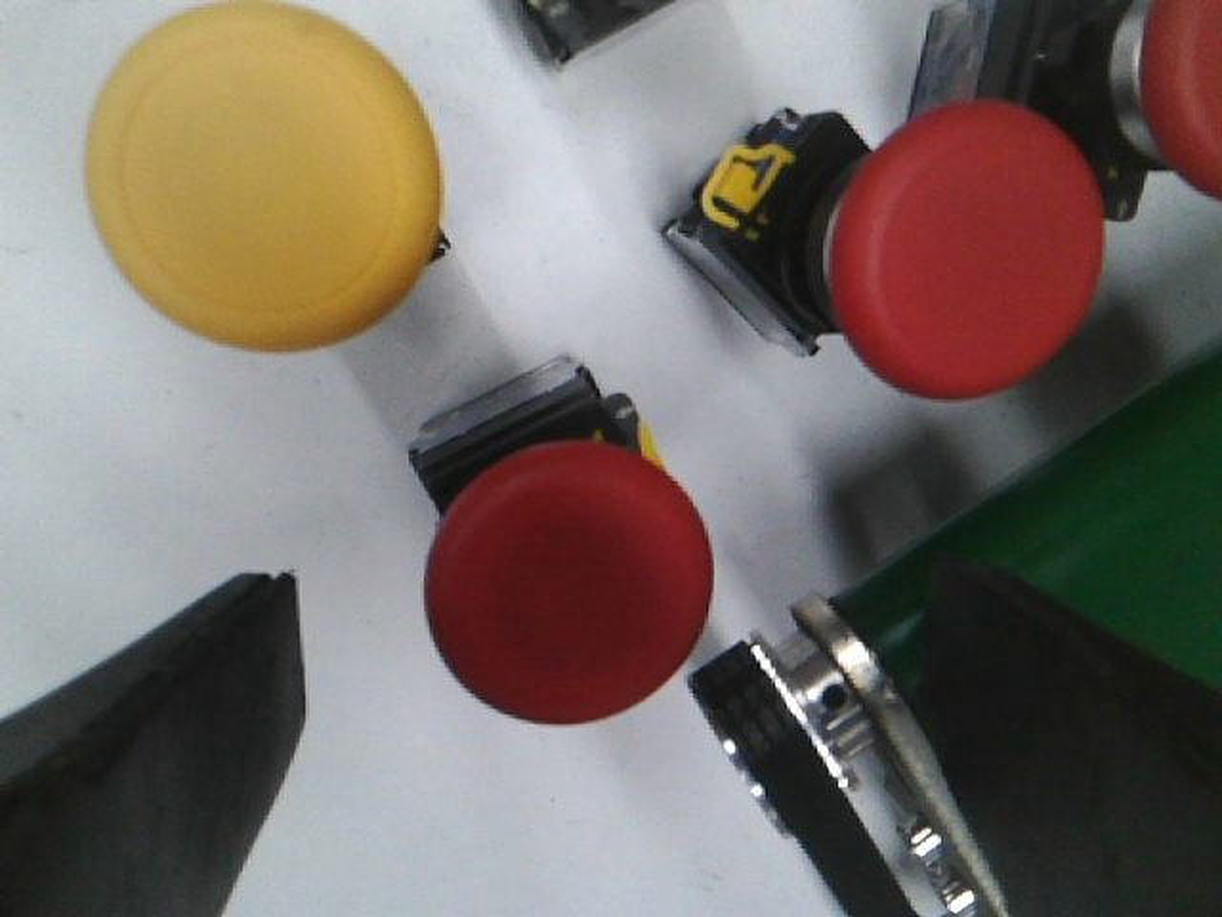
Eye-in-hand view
gripper opening for the red button at pixel <569, 562> = 3.7 cm
straight-line distance the yellow button at pixel <264, 170> to the red button at pixel <569, 562> = 5.9 cm
